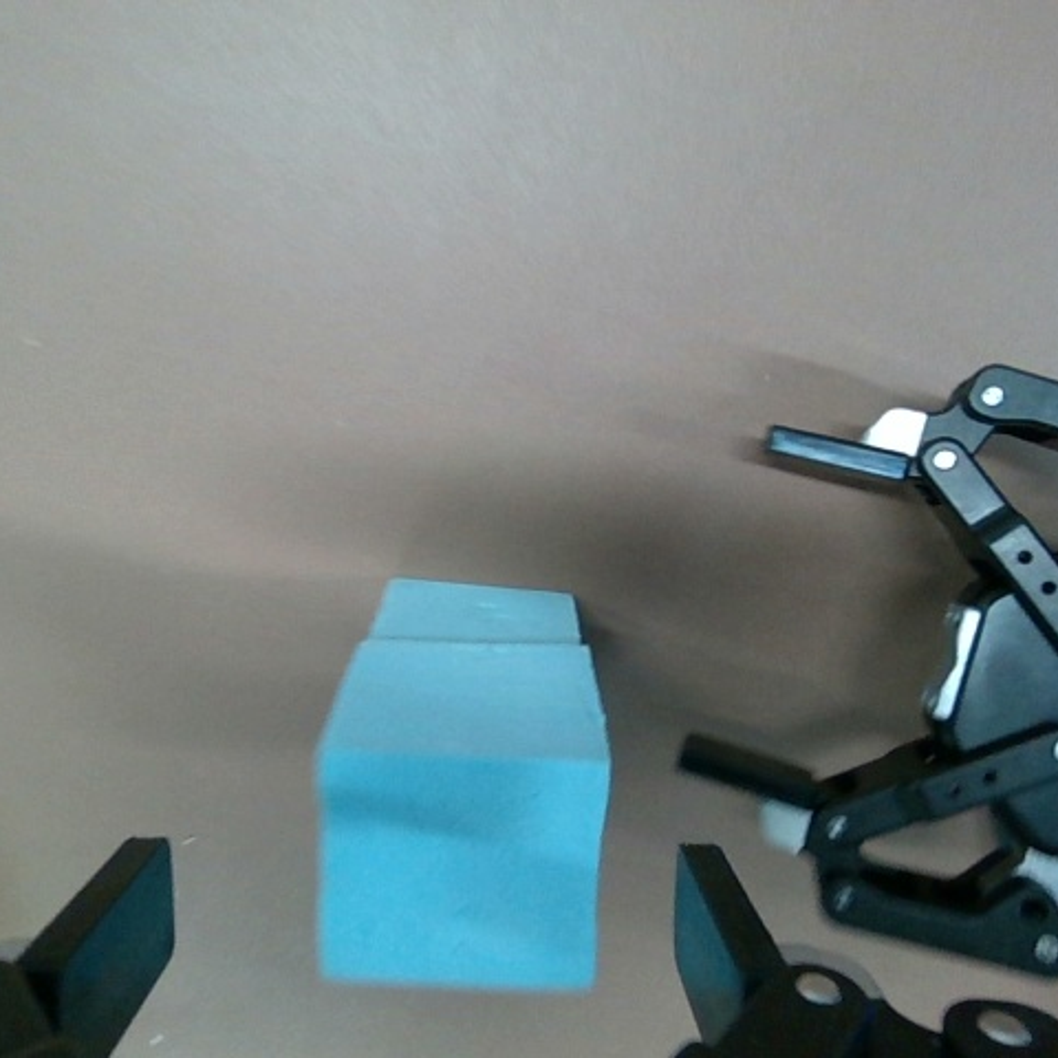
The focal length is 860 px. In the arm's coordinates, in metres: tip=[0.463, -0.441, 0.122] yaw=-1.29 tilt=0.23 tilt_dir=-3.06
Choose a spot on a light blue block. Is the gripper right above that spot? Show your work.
Light blue block: at (441, 611)
Spot straight below the gripper: (437, 793)
Gap right in the picture: about -0.007 m
Gap up in the picture: about 0.005 m
Picture right, in the arm's axes = (cos(yaw), sin(yaw)) = (cos(-1.29), sin(-1.29)) = (0.277, -0.961)
Picture up, in the arm's axes = (-sin(yaw), cos(yaw)) = (0.961, 0.277)
Move = gap right * picture right + gap up * picture up = -0.007 * (0.277, -0.961) + 0.005 * (0.961, 0.277) = (0.003, 0.008) m
Goal = tip + move = (0.463, -0.441) + (0.003, 0.008) = (0.466, -0.433) m
Distance to move = sqrt(0.003^2 + 0.008^2) = 0.009 m
Lined up (within 0.02 m)? 0.009 < 0.02, so yes
